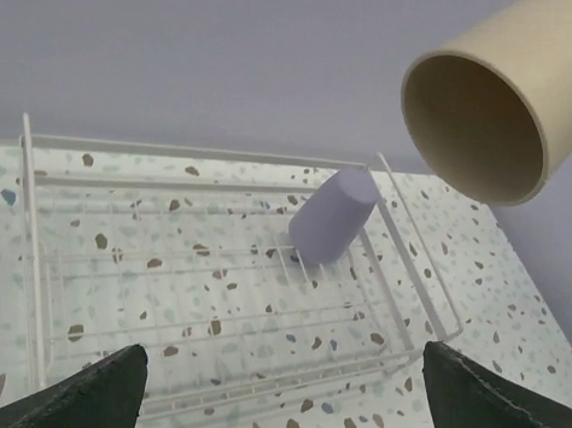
Question: In which lateral direction, left or right, does the dish rack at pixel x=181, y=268 sit relative to the gripper?
Answer: left

Question: how far is the lavender tumbler in front of gripper along the direction its pointing
Give it in centimeters.
Answer: 31.5 centimetres

Question: Lateral shift needed to align the end effector with the lavender tumbler in centimeters?
Answer: right by 2.7 centimetres

Question: I'd like the distance from the camera to the dish rack. Give it in centimeters.
Answer: 54.5 centimetres

